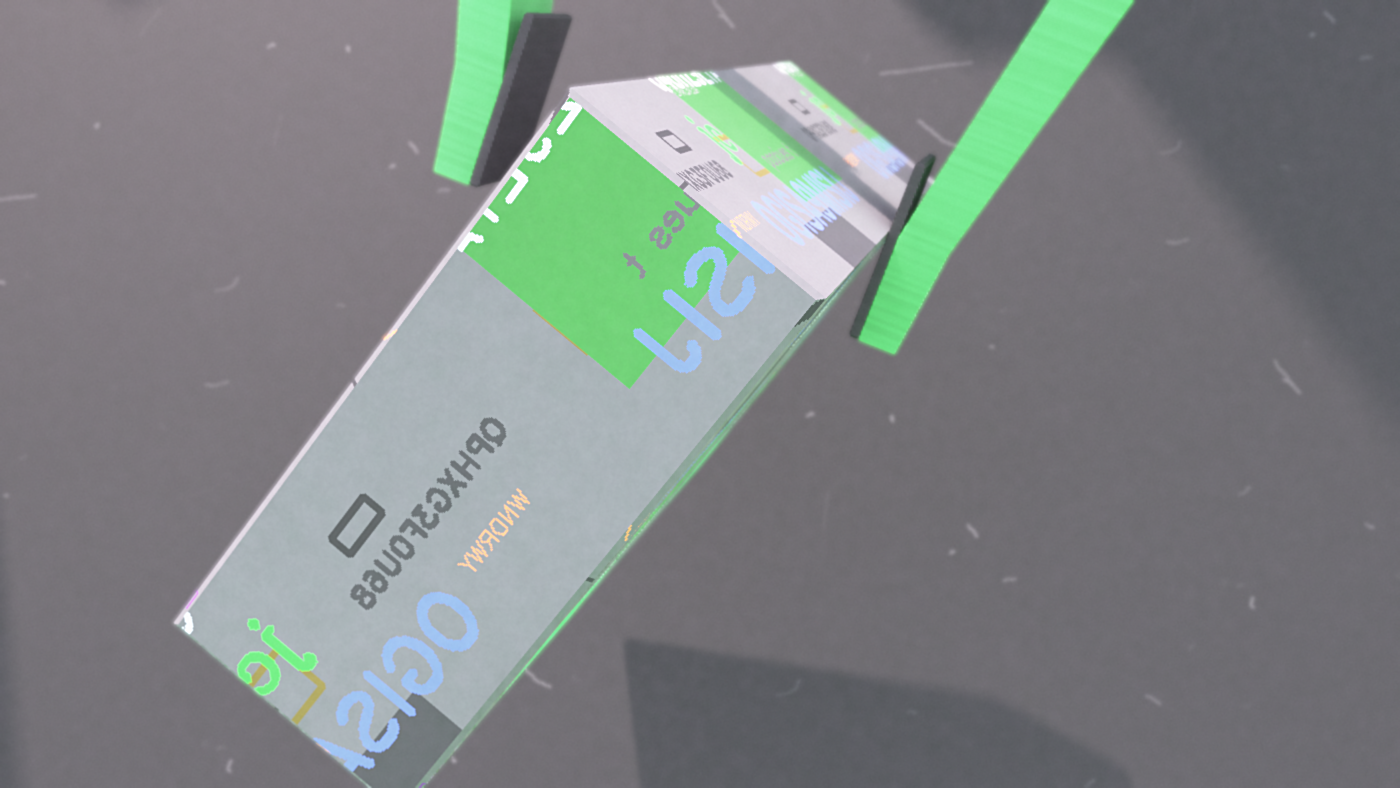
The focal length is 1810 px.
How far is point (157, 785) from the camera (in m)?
0.407
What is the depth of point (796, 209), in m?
0.245
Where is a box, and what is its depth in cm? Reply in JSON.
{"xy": [544, 403], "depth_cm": 22.0}
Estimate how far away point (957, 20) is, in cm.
46.7
